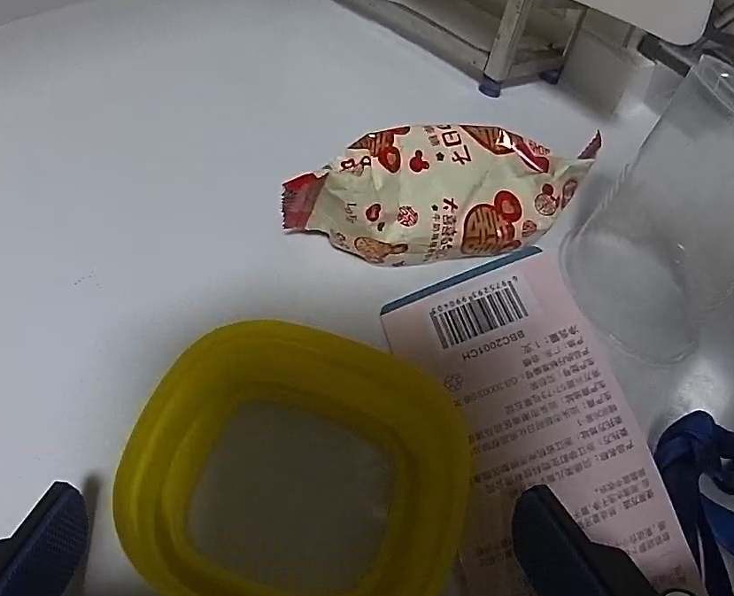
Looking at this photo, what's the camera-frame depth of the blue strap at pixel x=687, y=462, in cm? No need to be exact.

13 cm.

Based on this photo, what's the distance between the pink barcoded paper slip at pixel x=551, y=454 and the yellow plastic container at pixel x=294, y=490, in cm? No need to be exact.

6 cm.

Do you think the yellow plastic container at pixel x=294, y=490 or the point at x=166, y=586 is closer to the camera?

The point at x=166, y=586.

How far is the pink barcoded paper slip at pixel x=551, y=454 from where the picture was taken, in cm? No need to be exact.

12 cm.

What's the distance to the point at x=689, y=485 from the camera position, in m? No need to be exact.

0.13 m.

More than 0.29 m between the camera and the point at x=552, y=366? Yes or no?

No.

